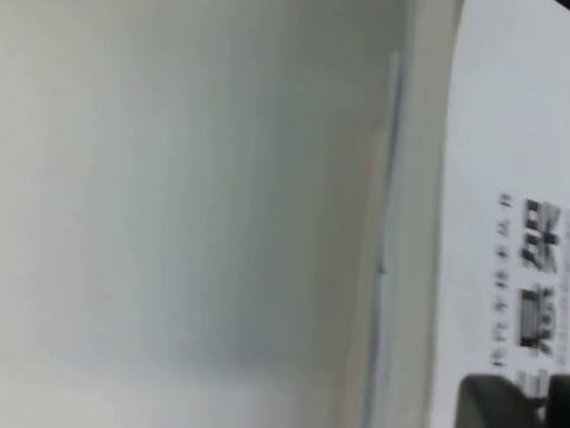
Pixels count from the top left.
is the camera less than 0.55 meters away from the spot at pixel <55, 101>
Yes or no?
yes
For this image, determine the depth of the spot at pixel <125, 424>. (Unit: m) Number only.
0.235
